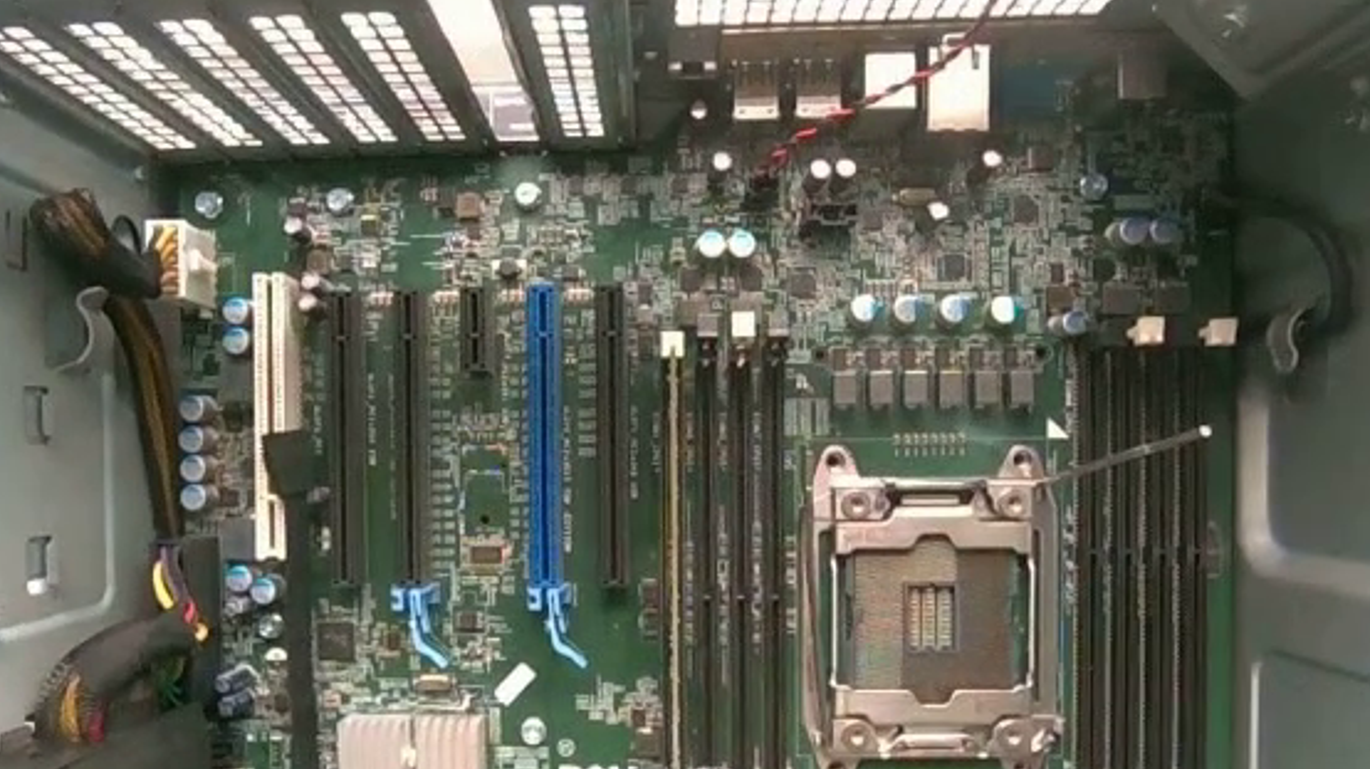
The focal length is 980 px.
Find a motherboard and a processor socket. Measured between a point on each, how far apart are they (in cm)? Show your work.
Motherboard: pixel (703, 438), depth ≈ 29.5 cm
Processor socket: pixel (928, 577), depth ≈ 29.2 cm
Gap in the image plane ≈ 7.9 cm
Depth gap = 29.5 - 29.2 = 0.3 cm
Total distance = √(gap in the image plane² + depth gap²) = √(7.9² + 0.3²) = 7.9 cm
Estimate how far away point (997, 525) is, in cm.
28.8
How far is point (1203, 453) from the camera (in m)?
0.29
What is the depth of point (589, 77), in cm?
24.3
